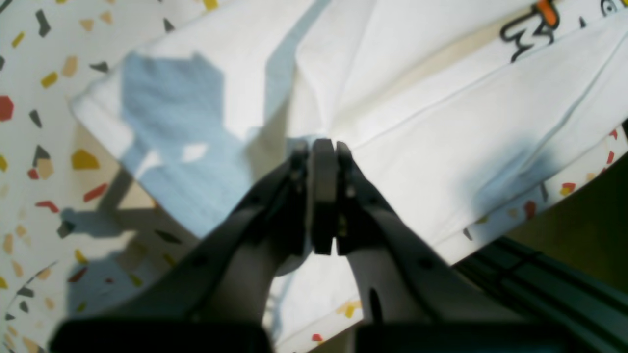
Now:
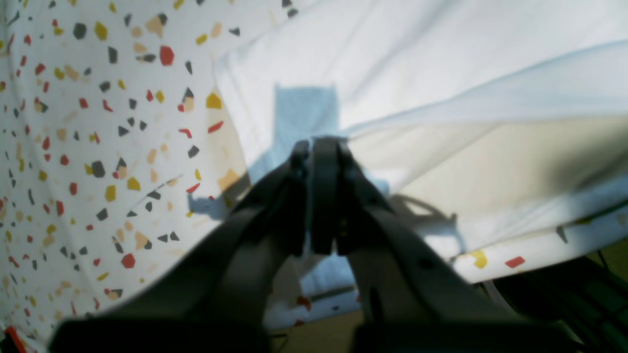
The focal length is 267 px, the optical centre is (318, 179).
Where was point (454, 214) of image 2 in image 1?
hidden
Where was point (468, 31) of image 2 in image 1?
[376, 63]
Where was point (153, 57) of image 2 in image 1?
out of view
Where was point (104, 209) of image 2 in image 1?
out of view
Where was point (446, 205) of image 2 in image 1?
hidden
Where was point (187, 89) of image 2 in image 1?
[39, 148]
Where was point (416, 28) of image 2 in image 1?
[327, 60]
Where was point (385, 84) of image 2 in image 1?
[304, 120]
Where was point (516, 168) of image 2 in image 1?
[431, 186]
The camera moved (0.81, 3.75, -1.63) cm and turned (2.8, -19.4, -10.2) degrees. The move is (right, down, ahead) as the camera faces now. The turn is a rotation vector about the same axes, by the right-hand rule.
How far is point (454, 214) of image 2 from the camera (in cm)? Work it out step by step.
In image 1: hidden, so can't triangulate
Depth by eye ≈ 17.1 cm
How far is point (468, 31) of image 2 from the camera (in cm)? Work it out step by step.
In image 1: (376, 63)
Lens distortion: small
Without the rotation = (376, 63) rotated by (-2.8, 19.4, 10.2) degrees = (503, 84)
Parallax in y = 84 - 31 = 53 px
Pixels from centre = 84 - 179 = -95 px
Depth = (focal length · move down - pixels from centre · move ahead) / parallax = (267 · 3.75 - (-95) · (-1.63)) / 53 = (1001.25 - 154.85) / 53 = 846.4 / 53 = 16.0 cm
